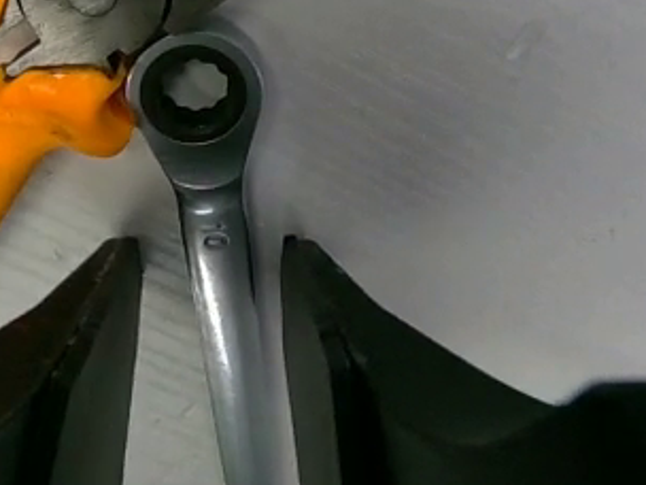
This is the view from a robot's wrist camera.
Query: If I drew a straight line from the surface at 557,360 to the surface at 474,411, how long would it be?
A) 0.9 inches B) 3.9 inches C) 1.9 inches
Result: B)
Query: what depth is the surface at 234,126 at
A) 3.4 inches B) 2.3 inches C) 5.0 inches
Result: C)
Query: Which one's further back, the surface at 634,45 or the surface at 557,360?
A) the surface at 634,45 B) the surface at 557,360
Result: B)
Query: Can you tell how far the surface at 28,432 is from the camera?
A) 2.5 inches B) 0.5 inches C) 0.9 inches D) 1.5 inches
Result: A)
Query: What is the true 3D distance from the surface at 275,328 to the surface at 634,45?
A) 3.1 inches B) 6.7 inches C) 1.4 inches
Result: A)
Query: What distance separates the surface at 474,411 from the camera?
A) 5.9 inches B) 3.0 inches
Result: B)
